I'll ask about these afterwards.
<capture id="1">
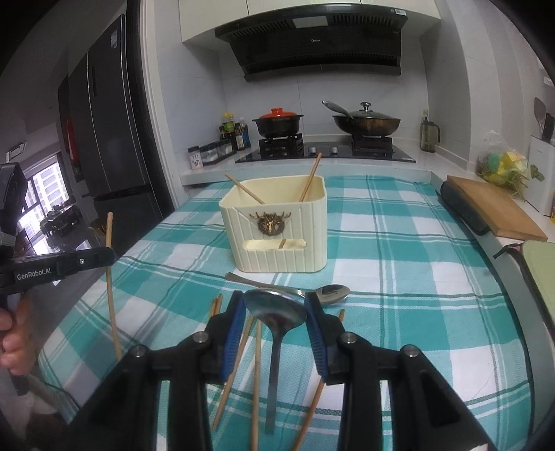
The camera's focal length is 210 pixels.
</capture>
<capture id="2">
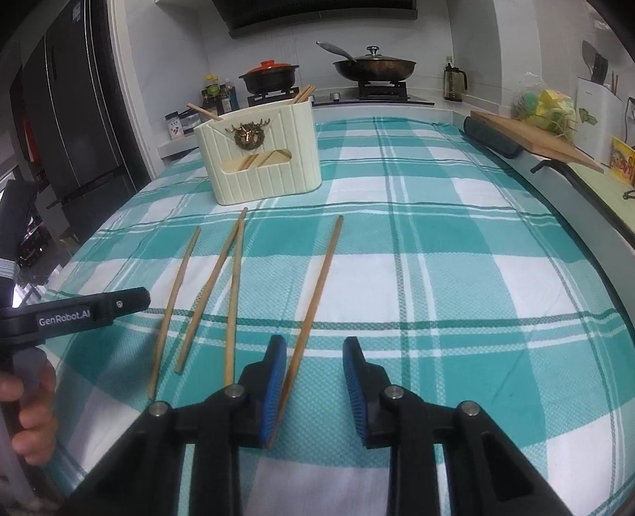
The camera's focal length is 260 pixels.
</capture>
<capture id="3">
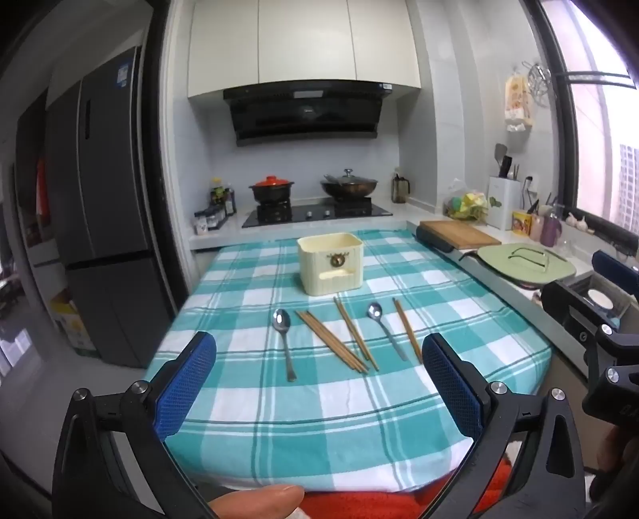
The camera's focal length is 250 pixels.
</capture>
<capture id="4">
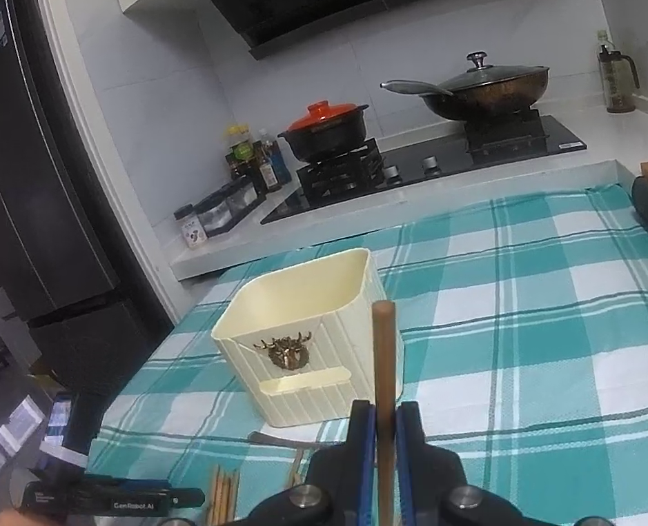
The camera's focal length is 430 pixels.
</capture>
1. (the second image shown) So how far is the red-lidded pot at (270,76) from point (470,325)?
The actual distance between the red-lidded pot at (270,76) and point (470,325) is close to 101 centimeters.
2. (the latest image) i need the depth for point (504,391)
The camera sees point (504,391) at a depth of 35 centimeters.
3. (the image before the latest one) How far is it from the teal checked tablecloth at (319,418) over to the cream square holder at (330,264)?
Measured point to point, the teal checked tablecloth at (319,418) and the cream square holder at (330,264) are 38 centimeters apart.
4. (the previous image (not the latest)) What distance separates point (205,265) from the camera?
The z-distance from the camera to point (205,265) is 107 centimeters.
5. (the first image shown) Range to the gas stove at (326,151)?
The gas stove at (326,151) is at a depth of 81 centimeters.
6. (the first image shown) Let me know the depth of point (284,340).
The camera is separated from point (284,340) by 24 centimeters.
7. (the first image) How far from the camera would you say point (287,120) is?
The picture puts point (287,120) at a depth of 85 centimeters.
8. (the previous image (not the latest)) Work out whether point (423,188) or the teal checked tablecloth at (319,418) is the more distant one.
Seen from the camera, of point (423,188) and the teal checked tablecloth at (319,418) the further one is point (423,188).
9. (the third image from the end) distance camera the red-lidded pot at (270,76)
The red-lidded pot at (270,76) sits 78 centimeters from the camera.
